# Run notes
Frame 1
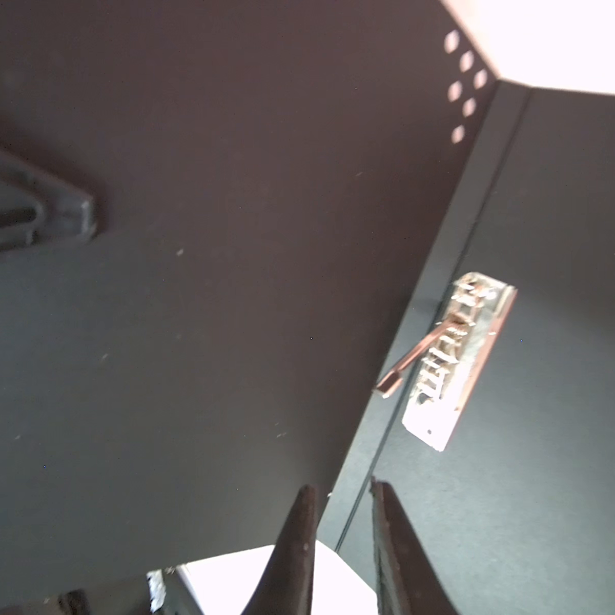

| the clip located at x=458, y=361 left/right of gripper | right |
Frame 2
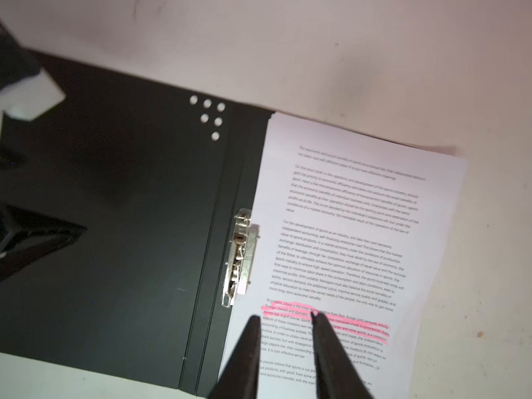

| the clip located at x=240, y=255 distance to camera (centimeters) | 25 |
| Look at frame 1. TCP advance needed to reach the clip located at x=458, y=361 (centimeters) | 11 |
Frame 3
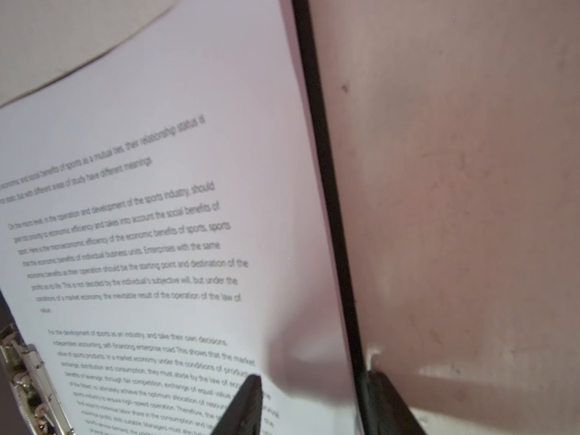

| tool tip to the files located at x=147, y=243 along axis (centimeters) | 3 |
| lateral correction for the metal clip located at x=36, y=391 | left |
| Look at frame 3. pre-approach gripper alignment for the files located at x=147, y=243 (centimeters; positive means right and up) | -6, 4 |
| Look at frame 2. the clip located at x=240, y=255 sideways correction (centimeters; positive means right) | -5 |
